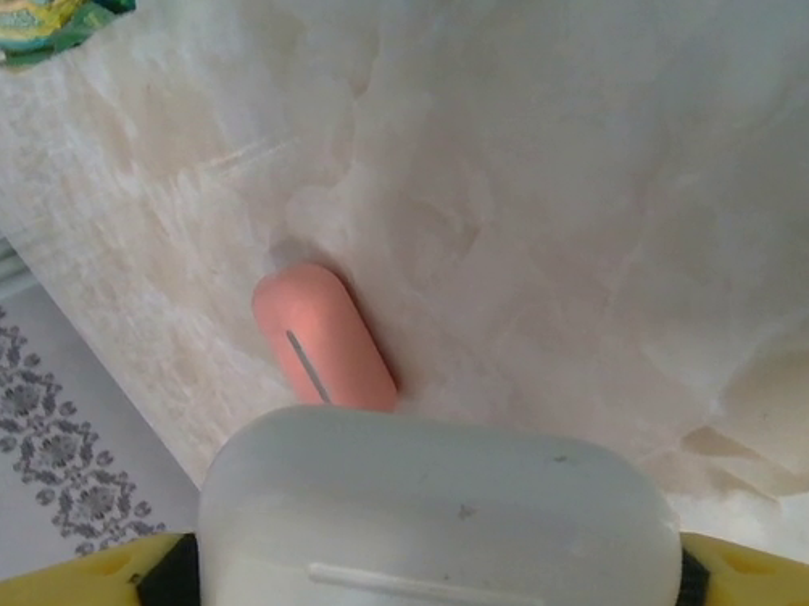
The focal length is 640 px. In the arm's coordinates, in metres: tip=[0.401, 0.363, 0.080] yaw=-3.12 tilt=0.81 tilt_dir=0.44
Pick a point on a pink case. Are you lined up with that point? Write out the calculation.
Pink case: at (323, 337)
Going straight down, the gripper lands at: (426, 565)
Gap right in the image ≈ -0.088 m
Gap up in the image ≈ -0.044 m, ignoring height (the point only appears above the landing spot because of the viewpoint)
Image right, in the arm's axes = (cos(yaw), sin(yaw)) = (cos(-3.12), sin(-3.12)) = (-1.000, -0.022)
Image up, in the arm's axes = (-sin(yaw), cos(yaw)) = (0.022, -1.000)
Move = gap right × image right + gap up × image up = -0.088 × (-1.000, -0.022) + (-0.044) × (0.022, -1.000) = (0.087, 0.046) m
Goal = tip + move = (0.401, 0.363) + (0.087, 0.046) = (0.488, 0.409) m
Distance to move = √(0.087² + 0.046²) = 0.098 m
Lined up (within 0.02 m)? 0.098 ≥ 0.02, so no
